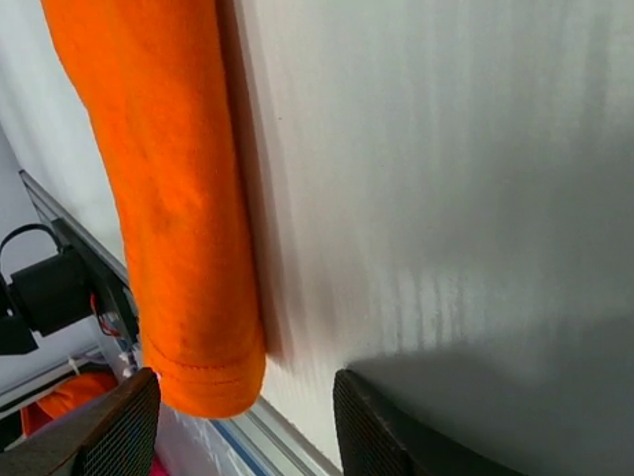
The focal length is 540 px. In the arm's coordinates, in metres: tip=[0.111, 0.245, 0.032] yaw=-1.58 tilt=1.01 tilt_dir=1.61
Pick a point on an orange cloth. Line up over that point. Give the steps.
Orange cloth: pixel (136, 48)
Going straight down, the gripper lands at: (308, 347)
Offset right in the image ~ -0.047 m
Offset up in the image ~ 0.073 m
Image right, in the arm's axes = (cos(yaw), sin(yaw)) = (cos(-1.58), sin(-1.58)) = (-0.009, -1.000)
Image up, in the arm's axes = (-sin(yaw), cos(yaw)) = (1.000, -0.009)
Move = offset right * image right + offset up * image up = -0.047 * (-0.009, -1.000) + 0.073 * (1.000, -0.009) = (0.073, 0.046) m
New position = tip + move = (0.111, 0.245) + (0.073, 0.046) = (0.184, 0.291) m
Distance to move = sqrt(0.073**2 + 0.046**2) = 0.086 m
Lined up before moving (within 0.02 m)? 0.086 >= 0.02, so no
